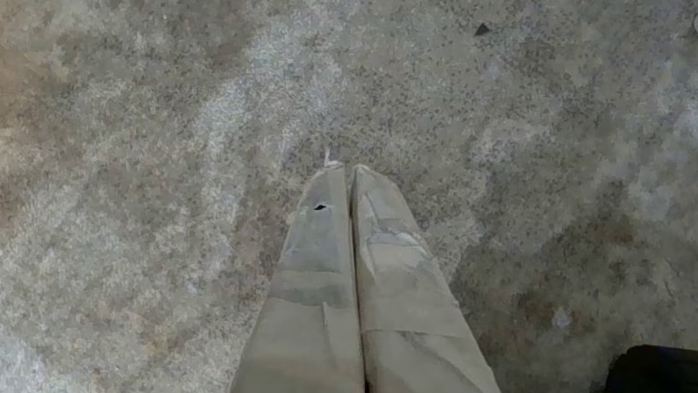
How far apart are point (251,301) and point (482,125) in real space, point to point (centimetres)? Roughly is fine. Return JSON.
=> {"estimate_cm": 28}
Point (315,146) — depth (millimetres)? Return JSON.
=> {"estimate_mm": 553}
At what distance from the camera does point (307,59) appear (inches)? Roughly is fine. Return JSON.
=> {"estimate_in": 22}
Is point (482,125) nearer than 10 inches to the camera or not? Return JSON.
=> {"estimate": false}
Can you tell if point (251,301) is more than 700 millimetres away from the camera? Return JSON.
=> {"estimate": false}
